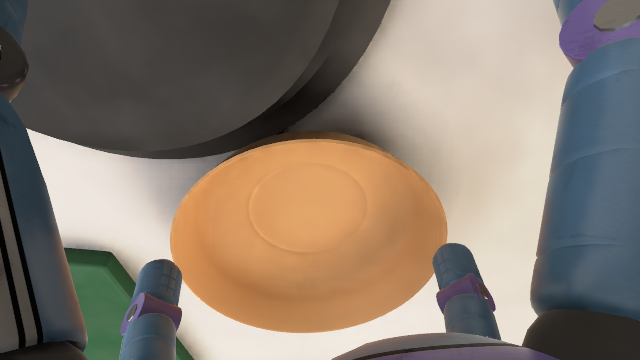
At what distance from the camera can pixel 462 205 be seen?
1.073ft

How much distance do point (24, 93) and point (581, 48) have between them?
222 millimetres

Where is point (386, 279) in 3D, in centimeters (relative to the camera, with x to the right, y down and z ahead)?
(5.3, 8.0, 32.7)

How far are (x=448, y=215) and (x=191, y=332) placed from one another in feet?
0.906

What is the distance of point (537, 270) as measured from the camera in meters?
0.062

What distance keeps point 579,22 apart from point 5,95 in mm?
107

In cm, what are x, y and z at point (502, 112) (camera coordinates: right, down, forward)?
(12.4, -4.6, 27.7)

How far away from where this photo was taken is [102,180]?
0.959ft

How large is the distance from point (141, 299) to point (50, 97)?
105 millimetres

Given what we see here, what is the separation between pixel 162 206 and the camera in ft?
1.017

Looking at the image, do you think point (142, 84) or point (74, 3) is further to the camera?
point (142, 84)

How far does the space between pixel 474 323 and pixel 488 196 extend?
173 mm

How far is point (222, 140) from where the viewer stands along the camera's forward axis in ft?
0.867

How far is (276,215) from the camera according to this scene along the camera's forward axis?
31.3cm

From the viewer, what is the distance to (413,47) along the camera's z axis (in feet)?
0.808

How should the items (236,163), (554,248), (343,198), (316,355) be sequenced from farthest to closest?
(316,355) > (343,198) > (236,163) > (554,248)

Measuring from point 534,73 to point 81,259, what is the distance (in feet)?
1.166

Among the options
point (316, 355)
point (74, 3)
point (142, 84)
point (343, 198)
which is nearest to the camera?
point (74, 3)

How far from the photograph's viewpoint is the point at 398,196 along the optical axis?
296 millimetres

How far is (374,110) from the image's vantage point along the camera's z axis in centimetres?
27.1

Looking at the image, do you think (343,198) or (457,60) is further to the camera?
(343,198)

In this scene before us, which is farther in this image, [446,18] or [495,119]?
[495,119]

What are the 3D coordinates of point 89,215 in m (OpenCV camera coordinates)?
(-0.176, 0.027, 0.311)
